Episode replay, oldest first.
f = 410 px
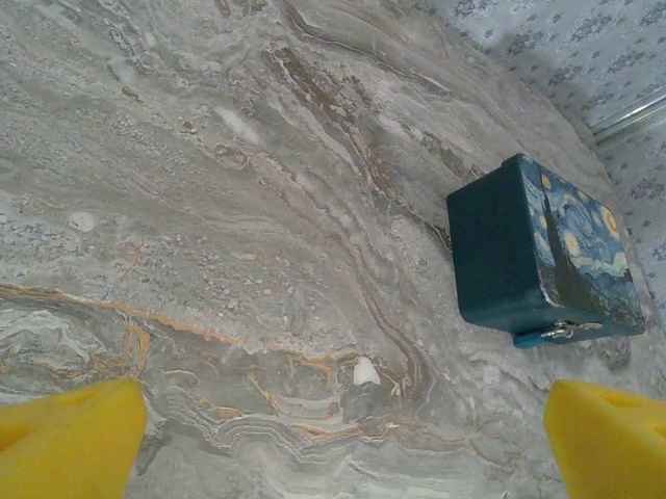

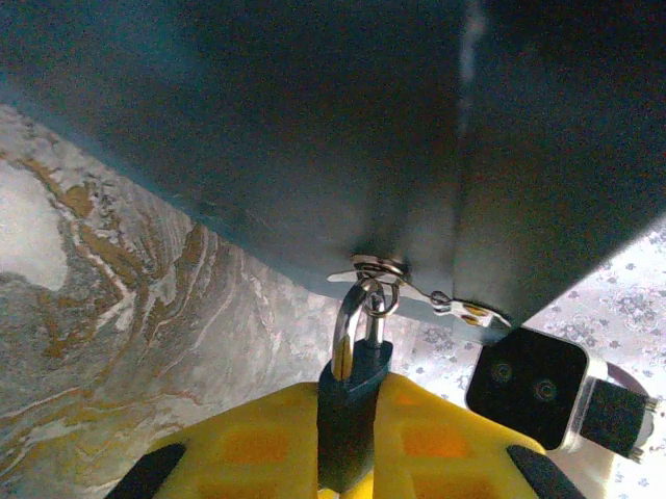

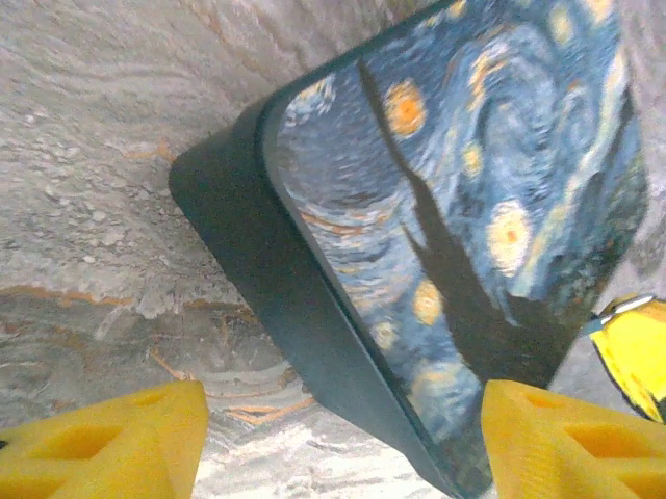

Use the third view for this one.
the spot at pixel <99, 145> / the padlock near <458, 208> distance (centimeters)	11
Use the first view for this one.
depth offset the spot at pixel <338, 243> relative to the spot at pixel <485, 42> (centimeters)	-28
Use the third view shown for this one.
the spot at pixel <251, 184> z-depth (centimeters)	8
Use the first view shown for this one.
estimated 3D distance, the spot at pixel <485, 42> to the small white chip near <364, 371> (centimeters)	51
